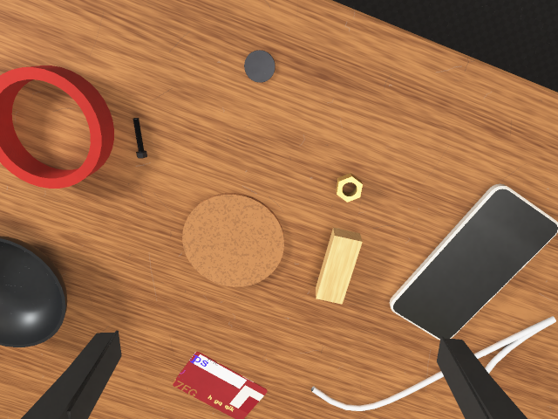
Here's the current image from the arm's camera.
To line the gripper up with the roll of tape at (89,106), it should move 14.4 cm left and 5.2 cm up.
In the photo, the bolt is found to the left of the gripper.
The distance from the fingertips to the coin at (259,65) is 24.0 cm.
